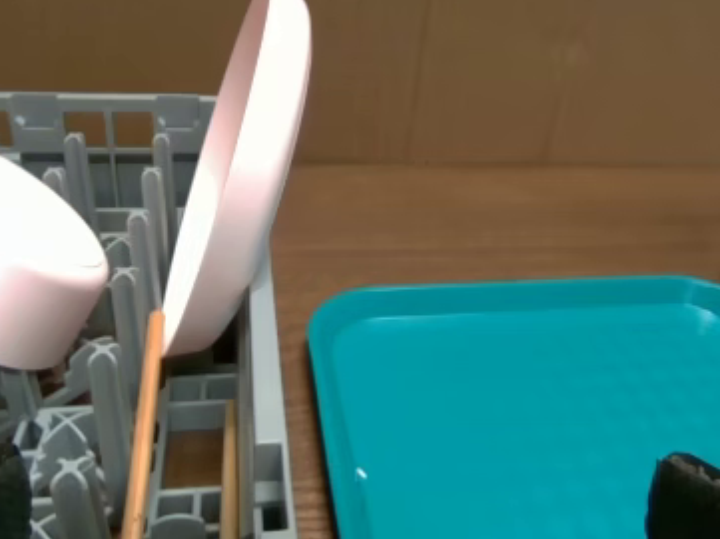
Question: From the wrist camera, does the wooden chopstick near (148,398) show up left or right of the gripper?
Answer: Left, no doubt.

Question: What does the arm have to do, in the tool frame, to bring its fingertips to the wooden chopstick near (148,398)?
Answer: Shift 7.7 cm left, 9.5 cm down and 13.5 cm forward.

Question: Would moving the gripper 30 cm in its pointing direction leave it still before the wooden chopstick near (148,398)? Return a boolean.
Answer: False

